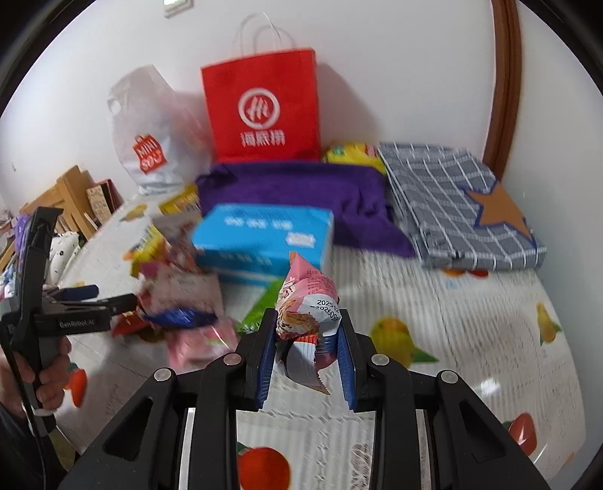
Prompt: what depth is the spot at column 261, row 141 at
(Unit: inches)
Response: Approx. 17 inches.

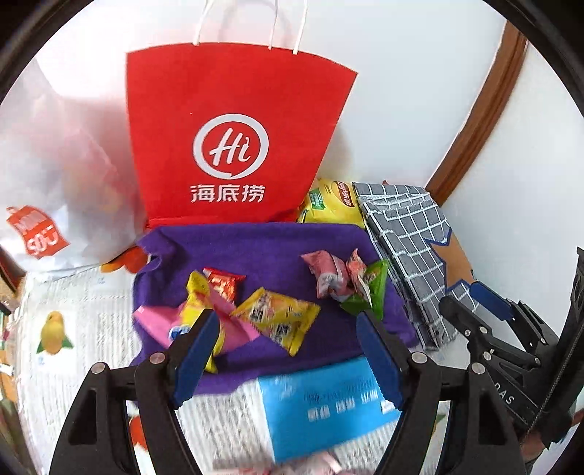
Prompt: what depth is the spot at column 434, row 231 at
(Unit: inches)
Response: Approx. 17 inches.

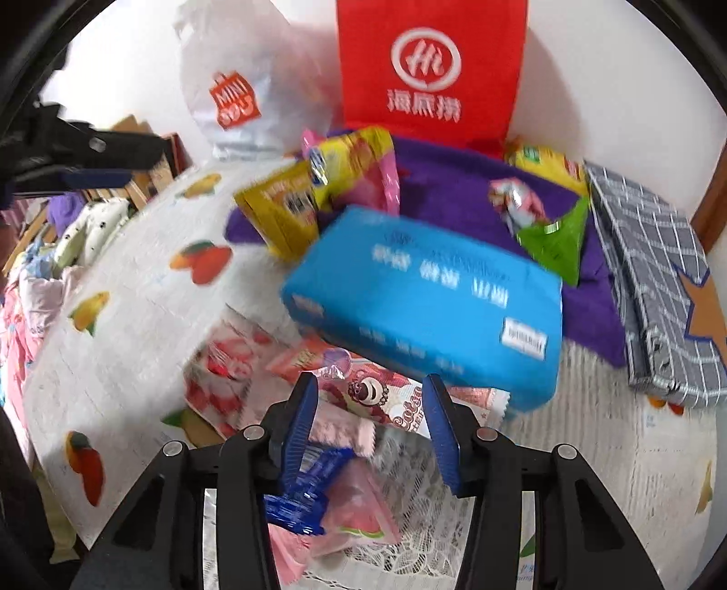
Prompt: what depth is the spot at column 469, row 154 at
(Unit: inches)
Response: Approx. 12 inches.

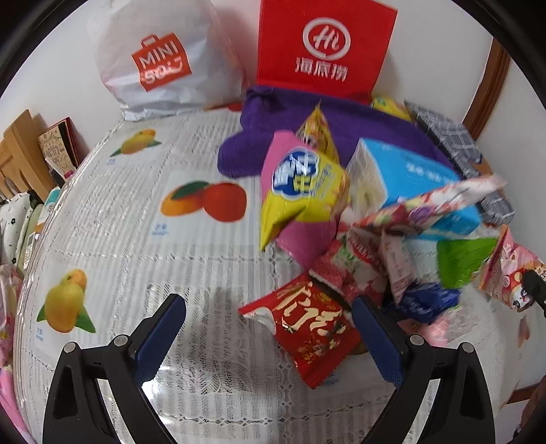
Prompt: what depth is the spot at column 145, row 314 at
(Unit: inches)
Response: Approx. 5 inches.

